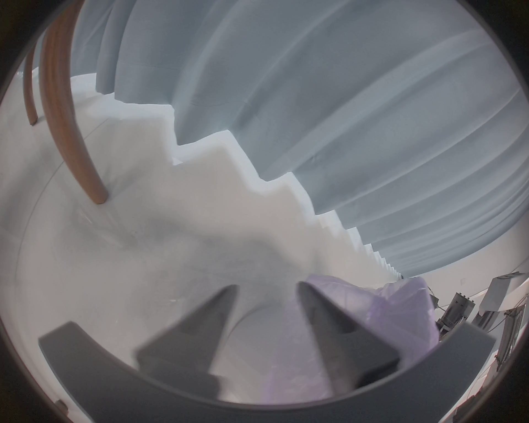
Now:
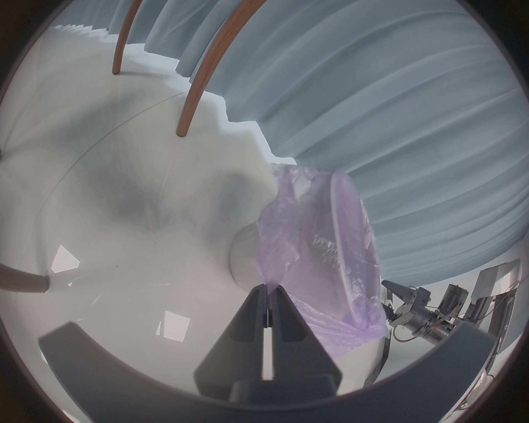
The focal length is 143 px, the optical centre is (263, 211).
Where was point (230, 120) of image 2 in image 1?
[180, 142]
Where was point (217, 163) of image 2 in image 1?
[170, 230]
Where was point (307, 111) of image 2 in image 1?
[309, 102]
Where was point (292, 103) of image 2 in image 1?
[280, 91]
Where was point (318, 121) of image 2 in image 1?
[332, 119]
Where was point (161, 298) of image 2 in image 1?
out of view
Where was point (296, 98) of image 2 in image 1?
[285, 82]
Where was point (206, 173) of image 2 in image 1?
[154, 259]
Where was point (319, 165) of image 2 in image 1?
[332, 180]
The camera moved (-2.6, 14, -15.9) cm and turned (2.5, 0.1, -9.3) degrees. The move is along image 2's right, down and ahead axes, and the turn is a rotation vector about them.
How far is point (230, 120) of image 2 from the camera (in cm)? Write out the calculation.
Match in image 1: (180, 142)
Lens distortion: too large to triangulate
Estimated depth: about 38.7 cm
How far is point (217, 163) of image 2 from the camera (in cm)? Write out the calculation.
Match in image 1: (170, 230)
Lens distortion: too large to triangulate
Estimated depth: about 35.2 cm
